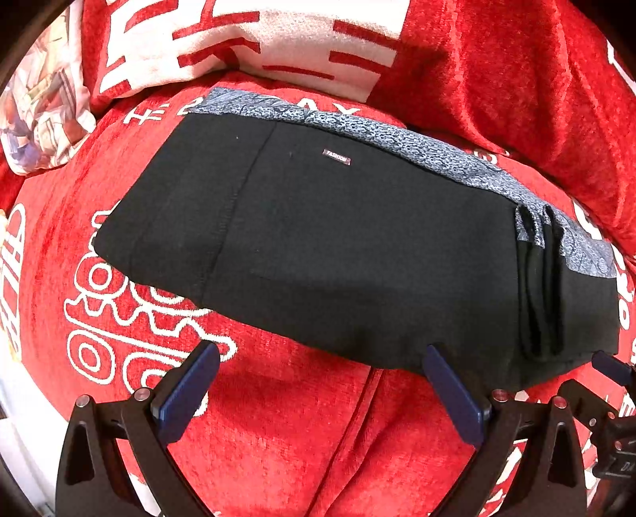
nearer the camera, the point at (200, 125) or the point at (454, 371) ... The point at (454, 371)
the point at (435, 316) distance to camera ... 0.157 metres
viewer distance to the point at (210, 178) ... 0.153 metres
